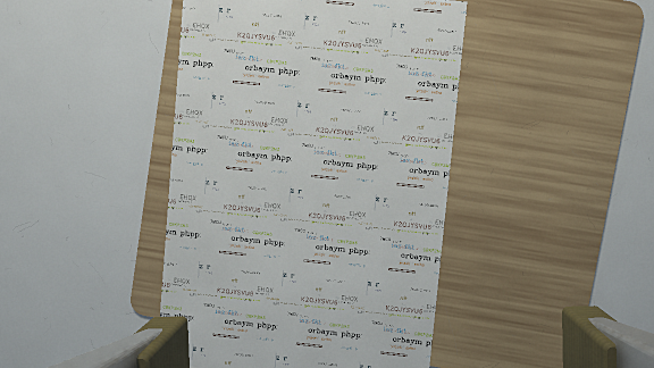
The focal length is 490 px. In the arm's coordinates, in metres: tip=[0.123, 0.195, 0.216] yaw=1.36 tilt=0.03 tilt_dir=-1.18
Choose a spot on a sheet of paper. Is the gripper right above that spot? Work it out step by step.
Sheet of paper: pixel (311, 181)
Spot straight below the gripper: (378, 202)
Gap right in the image: about -0.050 m
Gap up in the image: about 0.018 m
Image right, in the arm's axes = (cos(yaw), sin(yaw)) = (cos(1.36), sin(1.36)) = (0.209, 0.978)
Image up, in the arm's axes = (-sin(yaw), cos(yaw)) = (-0.978, 0.209)
Move = gap right * image right + gap up * image up = -0.050 * (0.209, 0.978) + 0.018 * (-0.978, 0.209) = (-0.028, -0.045) m
Goal = tip + move = (0.123, 0.195) + (-0.028, -0.045) = (0.095, 0.150) m
Distance to move = sqrt((-0.028)^2 + (-0.045)^2) = 0.053 m
Lined up (within 0.02 m)? 0.053 >= 0.02, so no
